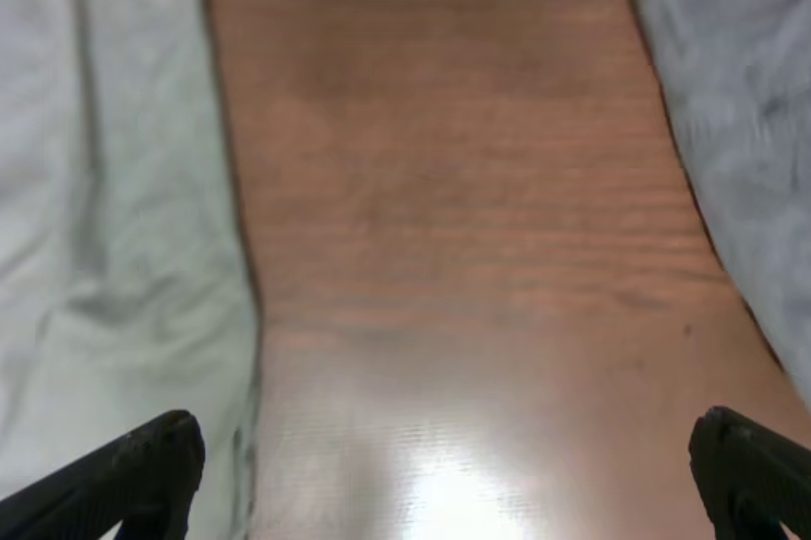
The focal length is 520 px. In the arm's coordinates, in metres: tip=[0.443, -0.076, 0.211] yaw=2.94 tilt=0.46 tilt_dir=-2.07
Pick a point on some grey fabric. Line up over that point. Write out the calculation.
Grey fabric: at (806, 53)
Going straight down, the gripper lands at: (397, 302)
Gap right in the picture ≈ 0.264 m
Gap up in the picture ≈ 0.161 m
Picture right, in the arm's axes = (cos(yaw), sin(yaw)) = (cos(2.94), sin(2.94)) = (-0.980, 0.200)
Picture up, in the arm's axes = (-sin(yaw), cos(yaw)) = (-0.200, -0.980)
Move = gap right × picture right + gap up × picture up = 0.264 × (-0.980, 0.200) + 0.161 × (-0.200, -0.980) = (-0.291, -0.105) m
Target = tip + move = (0.443, -0.076) + (-0.291, -0.105) = (0.152, -0.181) m
Length of the move = √((-0.291)² + (-0.105)²) = 0.309 m
Lined up to begin with (within 0.02 m)? 0.309 ≥ 0.02, so no
